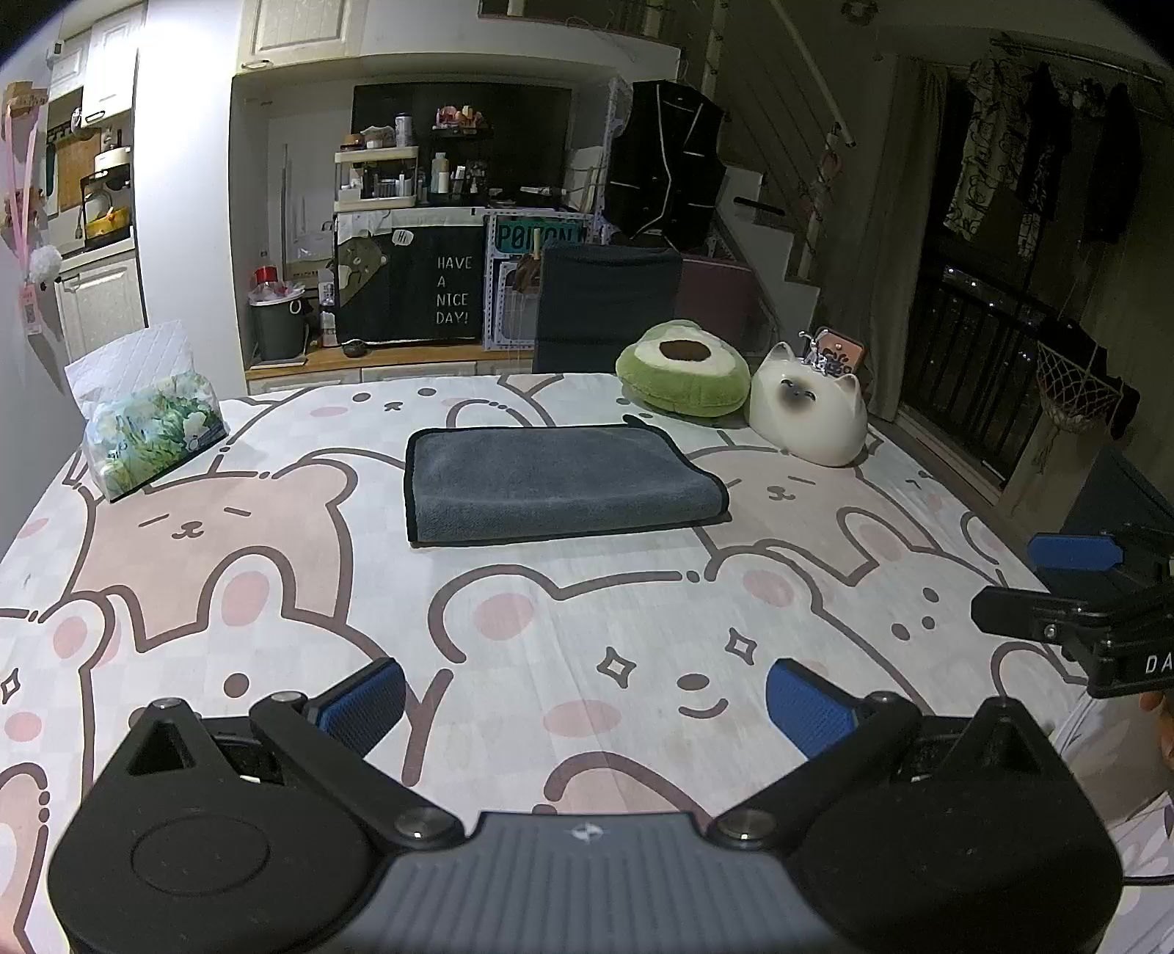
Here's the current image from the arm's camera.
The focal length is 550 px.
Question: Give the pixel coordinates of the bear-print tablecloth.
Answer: column 513, row 623

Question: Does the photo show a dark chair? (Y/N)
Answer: Y.

